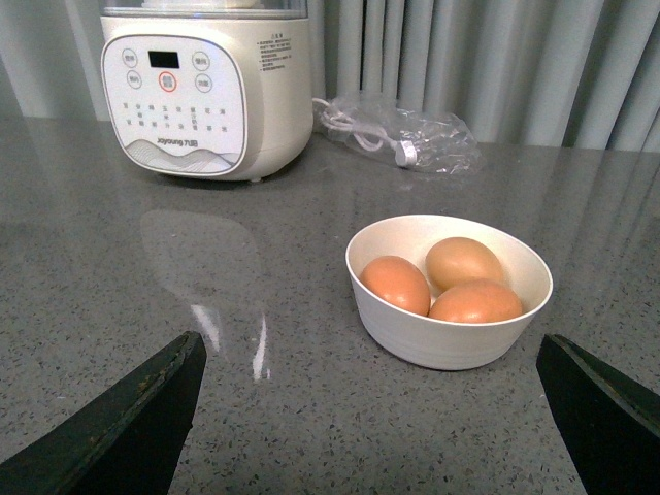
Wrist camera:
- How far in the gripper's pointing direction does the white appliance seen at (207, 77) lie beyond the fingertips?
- 32.6 cm
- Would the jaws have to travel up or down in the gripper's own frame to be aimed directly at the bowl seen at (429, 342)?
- Down
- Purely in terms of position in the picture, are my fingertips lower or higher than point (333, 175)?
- Lower
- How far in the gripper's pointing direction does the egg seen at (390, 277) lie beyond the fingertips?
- 12.2 cm
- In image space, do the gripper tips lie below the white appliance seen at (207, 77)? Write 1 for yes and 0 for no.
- 1
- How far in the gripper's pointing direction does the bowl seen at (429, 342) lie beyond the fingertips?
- 8.2 cm
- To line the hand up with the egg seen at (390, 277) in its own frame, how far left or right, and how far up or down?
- 2.6 cm right, then 6.1 cm down
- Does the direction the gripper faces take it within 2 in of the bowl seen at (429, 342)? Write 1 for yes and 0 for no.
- 0
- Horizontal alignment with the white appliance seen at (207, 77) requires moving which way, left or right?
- Left
